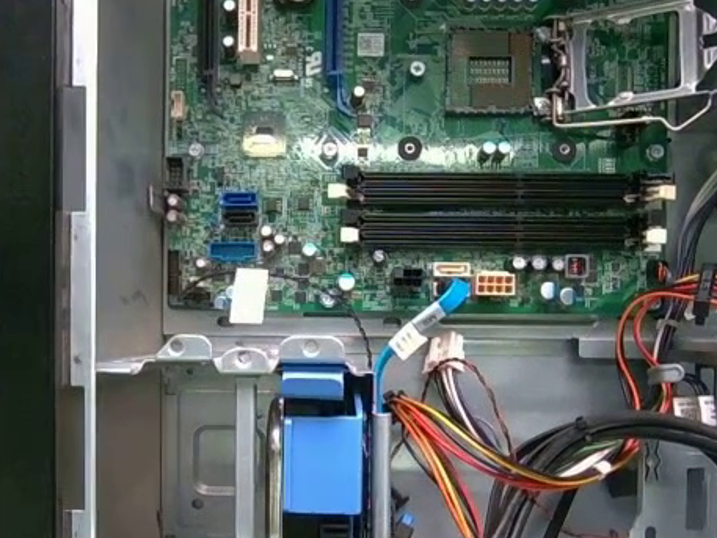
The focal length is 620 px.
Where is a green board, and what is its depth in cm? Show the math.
Pixel: (393, 30)
Edge pixels: (168, 134), (666, 134)
Span in pixels = 666 − 168 = 498 px
Real span ≈ 24.1 cm
Depth = focal length × real span / span in pixels = 620 × 24.1 / 498 = 30.0 cm
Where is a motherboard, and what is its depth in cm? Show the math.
Pixel: (375, 148)
Edge pixels: (167, 131), (668, 136)
Span in pixels = √((668 − 167)² + (136 − 131)²) = 501 px
Real span ≈ 24.2 cm
Depth = focal length × real span / span in pixels = 620 × 24.2 / 501 = 29.9 cm
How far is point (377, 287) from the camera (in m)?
0.303
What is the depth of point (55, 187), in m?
0.153
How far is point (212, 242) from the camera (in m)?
0.304
